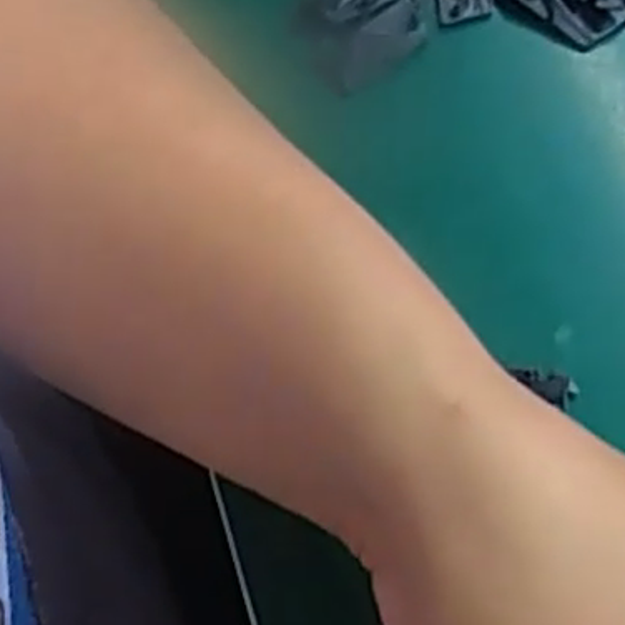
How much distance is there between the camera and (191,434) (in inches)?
9.93

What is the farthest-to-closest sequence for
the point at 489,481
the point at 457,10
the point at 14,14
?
the point at 457,10 → the point at 14,14 → the point at 489,481

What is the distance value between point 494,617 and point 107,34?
0.518 ft

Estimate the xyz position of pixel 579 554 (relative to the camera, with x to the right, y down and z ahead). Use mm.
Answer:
(45, 41, 188)

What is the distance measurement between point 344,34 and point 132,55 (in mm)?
106

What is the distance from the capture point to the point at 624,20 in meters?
0.332

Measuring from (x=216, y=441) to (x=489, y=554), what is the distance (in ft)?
0.256

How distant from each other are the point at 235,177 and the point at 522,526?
96 millimetres

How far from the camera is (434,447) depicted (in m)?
0.198

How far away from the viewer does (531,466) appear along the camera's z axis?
196 mm

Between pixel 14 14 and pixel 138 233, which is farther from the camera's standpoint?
pixel 14 14

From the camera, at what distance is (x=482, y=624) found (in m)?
0.187

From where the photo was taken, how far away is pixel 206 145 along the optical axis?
0.242 metres

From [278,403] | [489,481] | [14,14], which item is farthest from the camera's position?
[14,14]

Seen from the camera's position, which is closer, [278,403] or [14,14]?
[278,403]

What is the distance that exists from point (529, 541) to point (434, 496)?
1.8 centimetres

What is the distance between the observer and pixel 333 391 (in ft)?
0.685

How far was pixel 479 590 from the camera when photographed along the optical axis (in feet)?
0.617

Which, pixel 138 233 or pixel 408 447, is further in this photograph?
pixel 138 233

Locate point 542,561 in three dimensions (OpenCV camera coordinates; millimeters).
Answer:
(39, 42, 187)

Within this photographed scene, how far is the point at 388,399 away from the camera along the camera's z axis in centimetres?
20.4

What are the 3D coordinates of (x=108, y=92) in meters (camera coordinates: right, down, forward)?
(-0.046, -0.050, 0.249)
